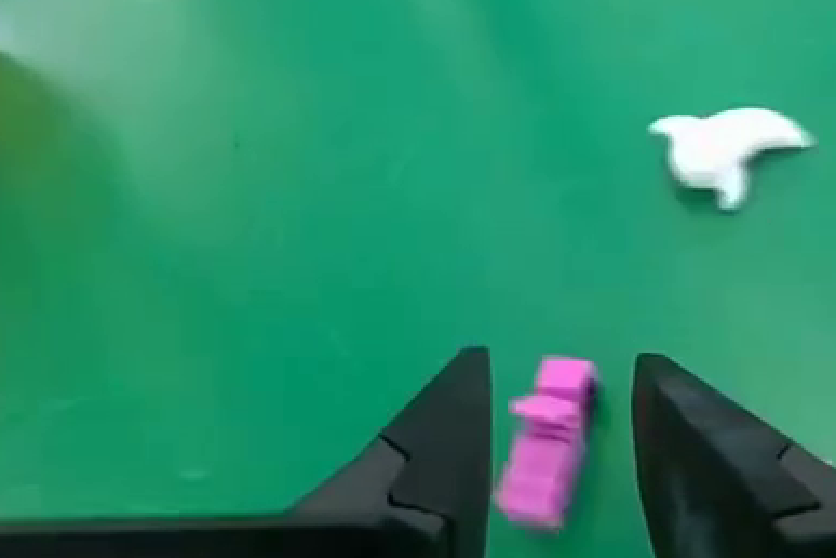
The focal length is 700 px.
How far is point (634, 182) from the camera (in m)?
0.179
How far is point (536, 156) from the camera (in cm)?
19.4
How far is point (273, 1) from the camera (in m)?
0.283
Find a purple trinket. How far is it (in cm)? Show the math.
Pixel: (547, 440)
Edges: (533, 526), (559, 357)
Span in the image = √((559 - 533)² + (526 - 357)²) = 171 px
True span ≈ 3.4 cm
Distance from the camera = focal length · true span / span in the image = 700 · 3.4 / 171 = 13.9 cm
